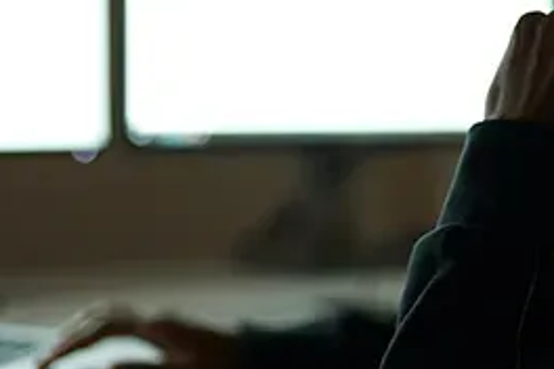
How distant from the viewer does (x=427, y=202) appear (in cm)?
215

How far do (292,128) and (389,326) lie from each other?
50cm

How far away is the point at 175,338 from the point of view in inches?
49.0

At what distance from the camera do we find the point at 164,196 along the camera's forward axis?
1964 mm

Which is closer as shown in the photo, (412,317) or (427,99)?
(412,317)

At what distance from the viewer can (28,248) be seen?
188cm

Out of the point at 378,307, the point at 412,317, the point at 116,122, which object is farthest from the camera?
the point at 116,122

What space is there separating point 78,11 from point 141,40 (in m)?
0.08

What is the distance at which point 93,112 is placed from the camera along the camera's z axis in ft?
5.37

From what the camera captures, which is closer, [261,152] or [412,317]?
[412,317]

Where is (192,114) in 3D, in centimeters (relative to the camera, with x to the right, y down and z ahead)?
(-10, -8, 168)

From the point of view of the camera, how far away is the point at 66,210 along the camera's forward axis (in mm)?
1901

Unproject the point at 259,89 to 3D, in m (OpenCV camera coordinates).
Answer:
(-0.02, -0.11, 1.70)

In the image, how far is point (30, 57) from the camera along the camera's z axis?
1.58 meters

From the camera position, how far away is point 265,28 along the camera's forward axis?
1.69 metres

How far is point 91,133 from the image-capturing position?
1634 mm

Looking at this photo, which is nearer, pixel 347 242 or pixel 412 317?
pixel 412 317

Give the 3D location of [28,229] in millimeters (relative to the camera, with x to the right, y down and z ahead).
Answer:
(-312, 56, 1880)

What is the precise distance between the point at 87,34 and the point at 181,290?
0.31m

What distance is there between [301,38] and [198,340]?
565 mm

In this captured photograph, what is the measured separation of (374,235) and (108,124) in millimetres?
550

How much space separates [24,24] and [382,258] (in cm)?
55

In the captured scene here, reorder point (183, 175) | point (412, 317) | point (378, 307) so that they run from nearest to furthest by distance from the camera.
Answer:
point (412, 317)
point (378, 307)
point (183, 175)
